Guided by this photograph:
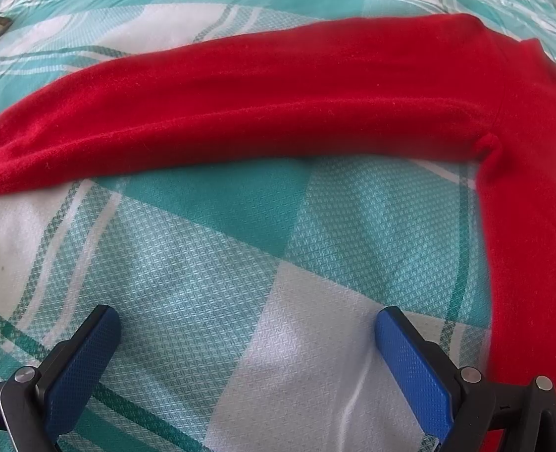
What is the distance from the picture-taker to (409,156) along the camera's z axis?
0.444 feet

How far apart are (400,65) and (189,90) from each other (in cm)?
12.4

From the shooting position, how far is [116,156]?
0.371 feet

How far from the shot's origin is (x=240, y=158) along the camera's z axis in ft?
0.40

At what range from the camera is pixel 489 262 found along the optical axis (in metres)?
0.11

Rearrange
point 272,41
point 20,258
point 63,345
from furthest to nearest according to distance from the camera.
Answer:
point 272,41 > point 20,258 > point 63,345

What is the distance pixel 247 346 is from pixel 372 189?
7.9 cm

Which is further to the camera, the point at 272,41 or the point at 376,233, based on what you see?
the point at 272,41

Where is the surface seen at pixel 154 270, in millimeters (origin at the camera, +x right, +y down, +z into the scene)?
(-43, 16, 99)

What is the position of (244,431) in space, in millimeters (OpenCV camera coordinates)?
(-9, 64, 79)

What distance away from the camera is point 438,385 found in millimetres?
62

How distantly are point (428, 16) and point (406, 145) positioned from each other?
0.507 ft

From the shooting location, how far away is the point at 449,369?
2.64 inches

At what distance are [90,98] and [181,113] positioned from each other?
0.06 meters

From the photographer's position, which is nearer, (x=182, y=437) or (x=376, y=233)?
(x=182, y=437)

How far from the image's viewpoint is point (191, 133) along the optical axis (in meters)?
0.12

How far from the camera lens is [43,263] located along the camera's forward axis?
95mm

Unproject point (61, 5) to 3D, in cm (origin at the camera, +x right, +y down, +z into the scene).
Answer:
(-25.4, -27.1, 22.7)

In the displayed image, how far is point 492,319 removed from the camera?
10.0cm

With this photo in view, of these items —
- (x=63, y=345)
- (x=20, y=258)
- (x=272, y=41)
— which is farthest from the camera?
(x=272, y=41)

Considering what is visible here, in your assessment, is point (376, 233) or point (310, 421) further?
point (376, 233)

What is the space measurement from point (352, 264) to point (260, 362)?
4.5cm

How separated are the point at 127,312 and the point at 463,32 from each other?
28.5cm
